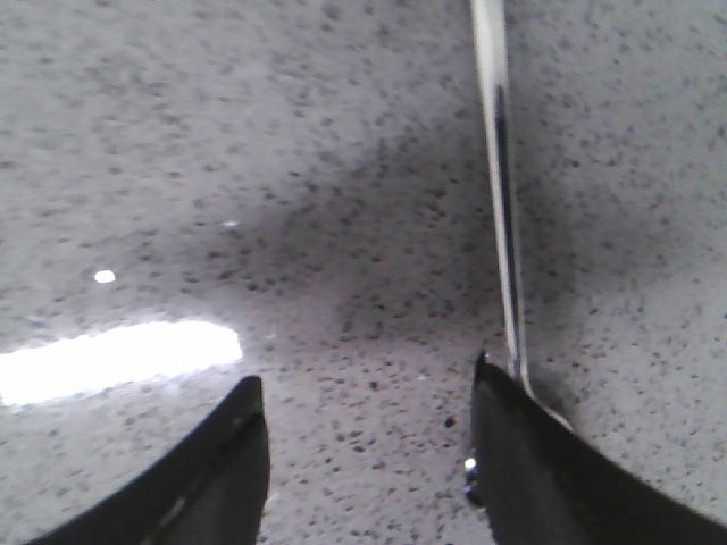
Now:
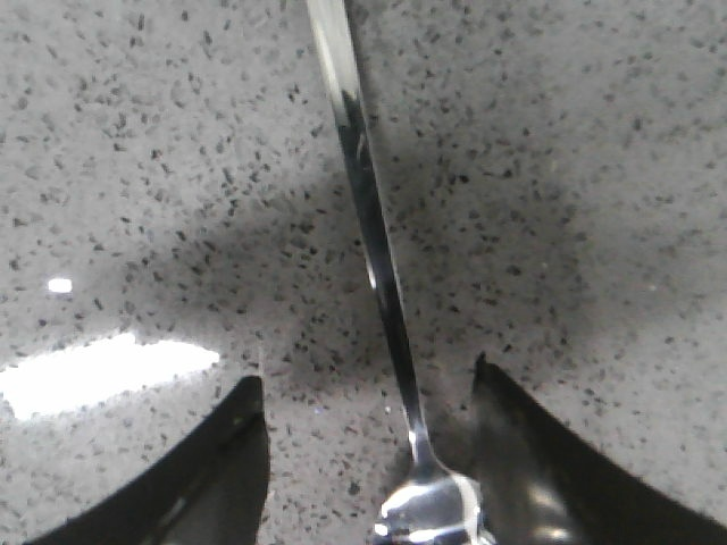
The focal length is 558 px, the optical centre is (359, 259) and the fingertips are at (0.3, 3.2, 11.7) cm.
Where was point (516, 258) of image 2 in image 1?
[609, 234]
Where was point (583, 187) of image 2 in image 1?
[671, 180]
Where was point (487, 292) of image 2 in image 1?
[582, 261]
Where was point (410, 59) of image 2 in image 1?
[545, 61]
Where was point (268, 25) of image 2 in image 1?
[434, 24]
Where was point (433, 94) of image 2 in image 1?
[559, 92]
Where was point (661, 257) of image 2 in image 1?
out of view
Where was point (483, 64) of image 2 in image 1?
[603, 70]
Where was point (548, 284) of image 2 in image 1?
[633, 259]
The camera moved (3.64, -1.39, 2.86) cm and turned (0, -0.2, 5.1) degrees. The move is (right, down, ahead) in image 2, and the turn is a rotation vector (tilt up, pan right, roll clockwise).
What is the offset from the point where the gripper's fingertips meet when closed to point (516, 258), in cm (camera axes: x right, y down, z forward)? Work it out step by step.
Same point in image 1: (609, 234)
Lens distortion: small
Without the rotation = (609, 234) rotated by (0, 0.2, -5.1) degrees = (608, 212)
Parallax in x = 608 − 516 = 92 px
Pixels from centre = 608 − 359 = 249 px
Depth = (focal length × move right − pixels from centre × move ahead) ÷ parallax = (558 × 3.64 − 249 × 2.86) ÷ 92 = (2031.12 − 712.14) ÷ 92 = 1318.98 ÷ 92 = 14.3 cm
Right of the camera = (x − centre x) × depth ÷ focal length = (516 − 359) × 14.3 ÷ 558 = 4.0 cm
Down from the camera = (y − centre y) × depth ÷ focal length = (258 − 259) × 14.3 ÷ 558 = 0.0 cm
From the fingertips = (right, down, depth) − fingertips = (4.0, 0.0, 14.3) − (0.3, 3.2, 11.7) = (3.7, -3.2, 2.6) cm
If I closed now, would that point be between the fingertips? no
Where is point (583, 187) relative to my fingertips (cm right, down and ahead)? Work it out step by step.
Same point in image 1: (671, 180)
Lens distortion: small
Without the rotation = (671, 180) rotated by (0, 0.2, -5.1) degrees = (665, 152)
Parallax in x = 665 − 583 = 82 px
Pixels from centre = 665 − 359 = 306 px
Depth = (focal length × move right − pixels from centre × move ahead) ÷ parallax = (558 × 3.64 − 306 × 2.86) ÷ 82 = (2031.12 − 875.16) ÷ 82 = 1155.96 ÷ 82 = 14.1 cm
Right of the camera = (x − centre x) × depth ÷ focal length = (583 − 359) × 14.1 ÷ 558 = 5.7 cm
Down from the camera = (y − centre y) × depth ÷ focal length = (187 − 259) × 14.1 ÷ 558 = -1.8 cm
From the fingertips = (right, down, depth) − fingertips = (5.7, -1.8, 14.1) − (0.3, 3.2, 11.7) = (5.4, -5.0, 2.4) cm
If I closed now, would that point be between the fingertips? no
